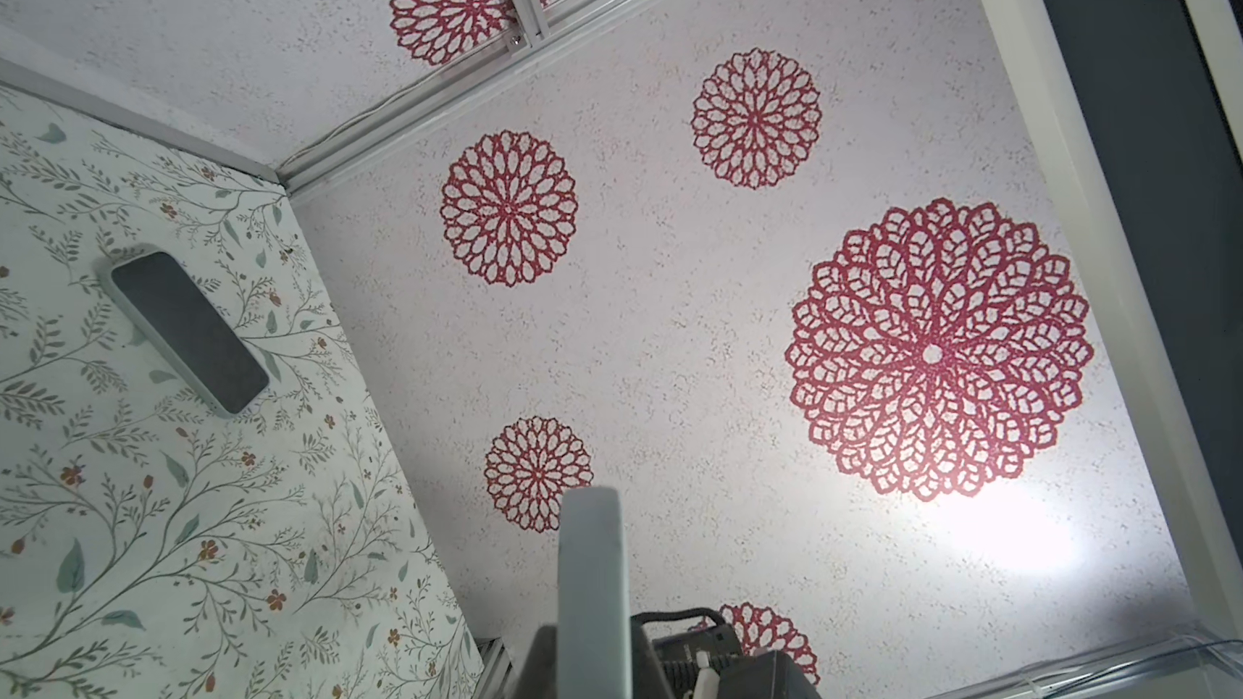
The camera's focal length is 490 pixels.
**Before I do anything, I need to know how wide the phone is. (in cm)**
6.5 centimeters

